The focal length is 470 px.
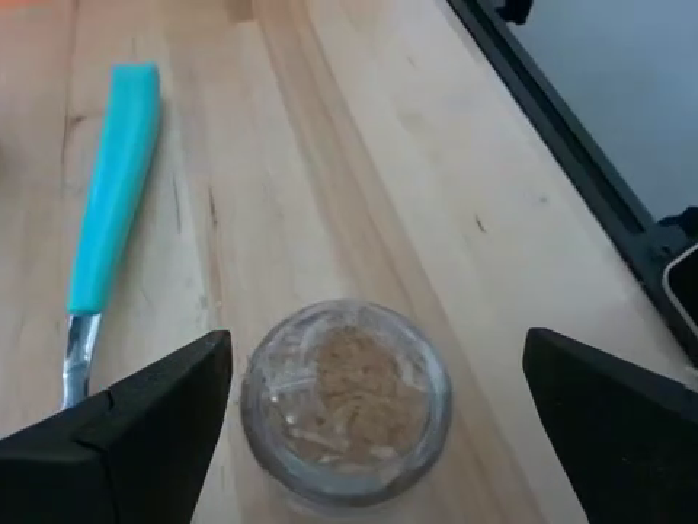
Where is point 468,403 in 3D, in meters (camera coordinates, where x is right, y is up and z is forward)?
(0.034, -0.041, 0.136)

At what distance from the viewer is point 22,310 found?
0.145 metres

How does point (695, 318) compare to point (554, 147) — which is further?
point (554, 147)

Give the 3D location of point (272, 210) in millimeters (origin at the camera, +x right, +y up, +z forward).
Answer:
(-27, 18, 168)

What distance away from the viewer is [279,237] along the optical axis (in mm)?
163

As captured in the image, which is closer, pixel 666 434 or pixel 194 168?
pixel 666 434

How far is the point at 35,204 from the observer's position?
0.545 ft

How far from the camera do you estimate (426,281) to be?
0.156 metres

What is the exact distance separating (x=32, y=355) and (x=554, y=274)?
0.548 ft

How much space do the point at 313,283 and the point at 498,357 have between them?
6.2cm

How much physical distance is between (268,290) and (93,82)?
131mm

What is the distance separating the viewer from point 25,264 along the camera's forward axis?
15.4 cm

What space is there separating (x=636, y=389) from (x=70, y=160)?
0.193m

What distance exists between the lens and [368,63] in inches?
8.35

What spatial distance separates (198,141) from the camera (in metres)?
0.184

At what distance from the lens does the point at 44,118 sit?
188 mm

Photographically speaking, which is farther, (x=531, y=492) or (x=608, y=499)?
(x=531, y=492)
